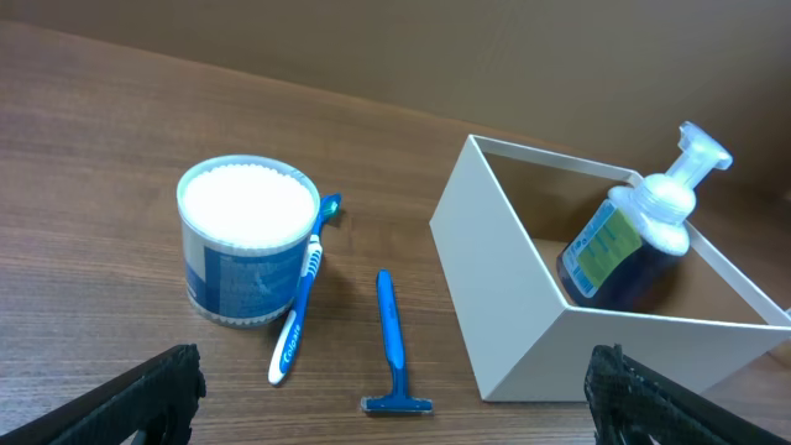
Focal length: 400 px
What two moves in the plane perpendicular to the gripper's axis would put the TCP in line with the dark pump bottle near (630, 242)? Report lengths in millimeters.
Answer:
In the end effector's frame, pointing the fingers straight at the dark pump bottle near (630, 242) calls for a shift of 186 millimeters to the right and 81 millimeters down.
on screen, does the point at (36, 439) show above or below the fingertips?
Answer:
The point at (36, 439) appears below the fingertips in the 2D image.
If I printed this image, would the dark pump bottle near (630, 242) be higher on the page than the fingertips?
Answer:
Yes.
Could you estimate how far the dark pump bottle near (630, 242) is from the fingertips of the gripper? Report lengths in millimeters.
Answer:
Around 290 millimeters to the dark pump bottle near (630, 242).
